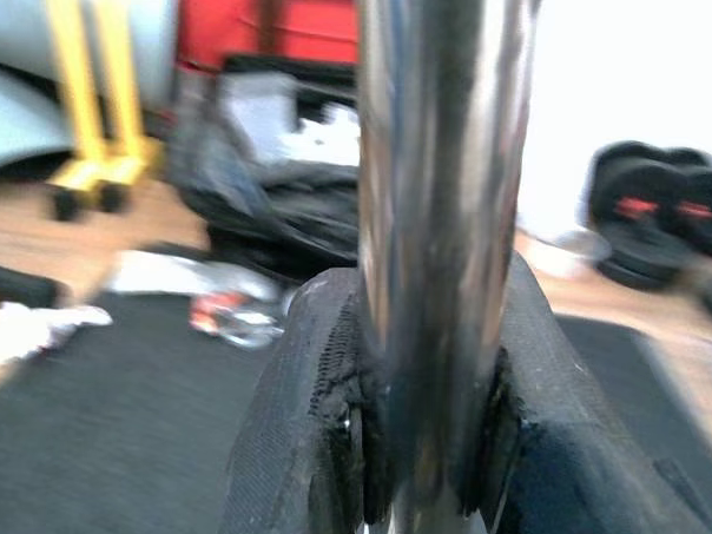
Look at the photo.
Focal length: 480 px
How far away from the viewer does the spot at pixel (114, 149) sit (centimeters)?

~105.7 cm

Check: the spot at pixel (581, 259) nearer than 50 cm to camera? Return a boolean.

false

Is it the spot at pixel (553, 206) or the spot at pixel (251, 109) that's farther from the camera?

the spot at pixel (553, 206)

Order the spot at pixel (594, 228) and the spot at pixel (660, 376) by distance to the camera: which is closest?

the spot at pixel (660, 376)

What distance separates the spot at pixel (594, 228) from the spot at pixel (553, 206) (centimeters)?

~9.9 cm

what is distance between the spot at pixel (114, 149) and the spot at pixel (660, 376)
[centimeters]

~114.0 cm

